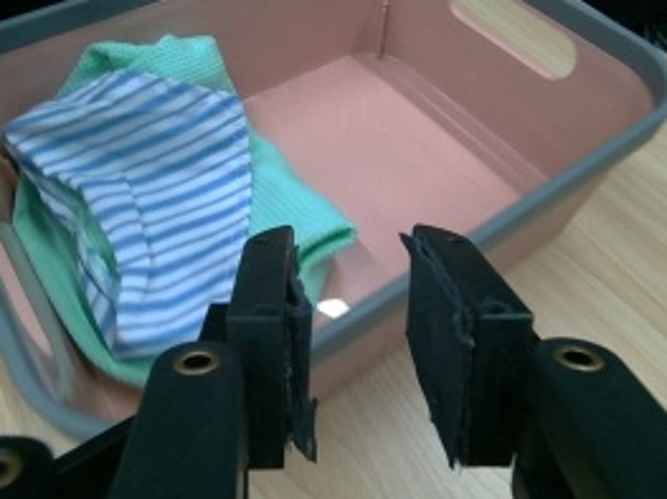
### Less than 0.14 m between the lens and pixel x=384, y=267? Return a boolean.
False

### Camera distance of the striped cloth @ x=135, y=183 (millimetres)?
253 mm

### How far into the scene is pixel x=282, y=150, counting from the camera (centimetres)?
30.9 cm

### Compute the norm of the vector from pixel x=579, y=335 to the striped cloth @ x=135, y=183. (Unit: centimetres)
21.7 cm

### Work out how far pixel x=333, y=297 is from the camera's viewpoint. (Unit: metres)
0.257 m

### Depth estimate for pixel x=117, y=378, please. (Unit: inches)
8.9 in

